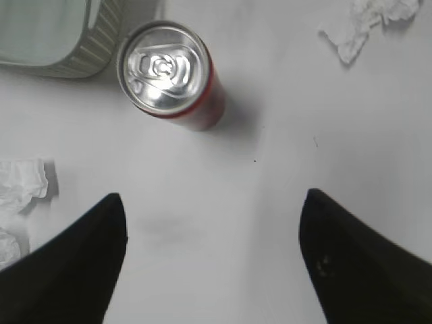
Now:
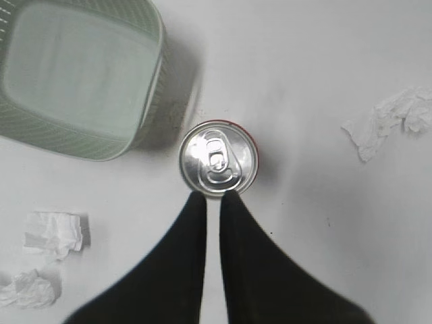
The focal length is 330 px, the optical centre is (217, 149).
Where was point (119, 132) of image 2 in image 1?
hidden
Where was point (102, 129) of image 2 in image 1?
hidden
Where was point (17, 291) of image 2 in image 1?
out of view
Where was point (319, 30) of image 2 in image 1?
out of view
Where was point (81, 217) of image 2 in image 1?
[46, 162]
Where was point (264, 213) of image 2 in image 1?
[244, 136]
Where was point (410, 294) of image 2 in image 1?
[417, 209]
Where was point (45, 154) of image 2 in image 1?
[3, 98]
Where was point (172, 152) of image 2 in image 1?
hidden
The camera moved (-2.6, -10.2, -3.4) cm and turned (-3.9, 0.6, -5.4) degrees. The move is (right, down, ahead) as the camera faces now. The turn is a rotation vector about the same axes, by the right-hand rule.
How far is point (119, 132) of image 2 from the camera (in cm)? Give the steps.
Match in image 1: hidden, so can't triangulate
Depth by eye ≈ 36.4 cm
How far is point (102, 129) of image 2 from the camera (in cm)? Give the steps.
Match in image 1: hidden, so can't triangulate
Depth by eye ≈ 36.6 cm
